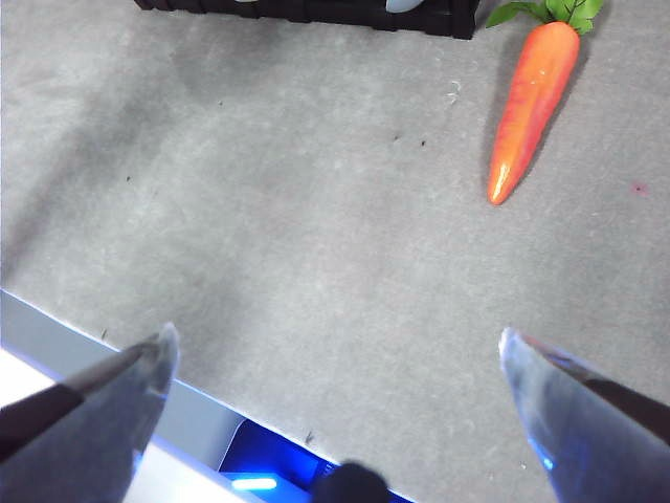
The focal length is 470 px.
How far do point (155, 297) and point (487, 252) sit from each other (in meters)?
0.288

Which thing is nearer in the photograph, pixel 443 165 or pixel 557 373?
pixel 557 373

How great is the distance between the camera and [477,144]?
14.81 inches

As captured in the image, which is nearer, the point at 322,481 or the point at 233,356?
the point at 322,481

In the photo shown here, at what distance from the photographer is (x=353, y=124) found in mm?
417

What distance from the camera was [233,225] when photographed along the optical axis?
1.385 ft

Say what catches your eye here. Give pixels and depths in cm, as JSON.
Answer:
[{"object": "carrot", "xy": [532, 100], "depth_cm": 34.1}]

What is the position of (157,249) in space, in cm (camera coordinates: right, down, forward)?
(-17.3, 0.0, 44.0)

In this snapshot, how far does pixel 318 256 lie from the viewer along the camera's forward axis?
0.389 m

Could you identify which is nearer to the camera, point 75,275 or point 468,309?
point 468,309

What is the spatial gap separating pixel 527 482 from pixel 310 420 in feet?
0.494

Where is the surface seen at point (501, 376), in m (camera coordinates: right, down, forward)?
(0.107, 0.086, 0.320)

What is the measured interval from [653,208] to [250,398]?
12.66 inches

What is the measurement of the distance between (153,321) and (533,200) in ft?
1.085

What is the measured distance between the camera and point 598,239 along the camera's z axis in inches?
12.87

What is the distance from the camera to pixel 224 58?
0.491 metres

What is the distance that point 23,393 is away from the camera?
1.462ft

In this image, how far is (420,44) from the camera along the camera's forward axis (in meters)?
0.422
